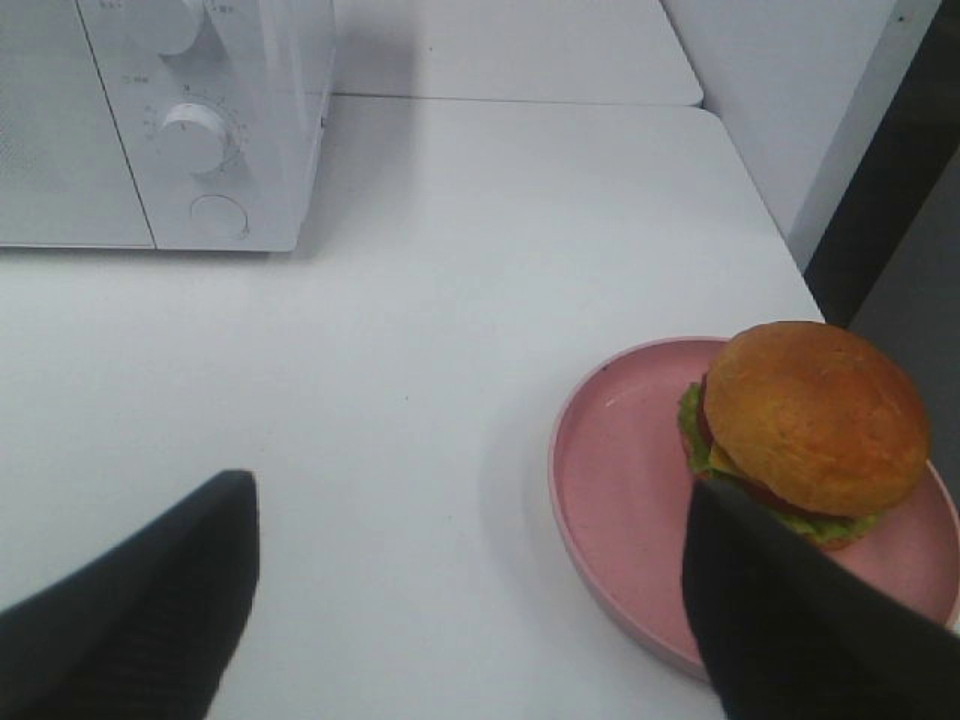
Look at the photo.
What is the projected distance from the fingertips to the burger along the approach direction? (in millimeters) 182 mm.
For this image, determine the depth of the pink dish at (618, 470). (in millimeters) 406 mm.
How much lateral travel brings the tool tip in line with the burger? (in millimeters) Right by 144 mm.
